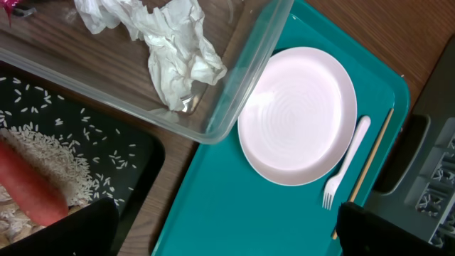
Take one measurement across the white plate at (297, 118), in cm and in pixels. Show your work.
Physical size ≈ 19.0 cm
Edges: (267, 179), (333, 57)
Size in pixels = √((333 - 267)² + (179 - 57)²) = 139 px
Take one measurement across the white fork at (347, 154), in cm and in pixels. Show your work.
Physical size ≈ 16.0 cm
Edges: (323, 207), (366, 116)
Size in pixels = √((366 - 323)² + (207 - 116)²) = 101 px
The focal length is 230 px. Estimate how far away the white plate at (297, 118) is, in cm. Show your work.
Depth = focal length × physical size / size in pixels = 230 × 19.0 / 139 = 31.4 cm
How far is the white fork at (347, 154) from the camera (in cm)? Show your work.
Depth = focal length × physical size / size in pixels = 230 × 16.0 / 101 = 36.4 cm
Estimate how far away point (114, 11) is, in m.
0.208
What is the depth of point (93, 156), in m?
0.251
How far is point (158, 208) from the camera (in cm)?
29.0
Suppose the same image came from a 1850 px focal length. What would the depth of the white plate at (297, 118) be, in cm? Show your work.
Depth = focal length × physical size / size in pixels = 1850 × 19.0 / 139 = 252.9 cm
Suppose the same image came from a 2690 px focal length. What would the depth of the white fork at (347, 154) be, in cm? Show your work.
Depth = focal length × physical size / size in pixels = 2690 × 16.0 / 101 = 426.1 cm
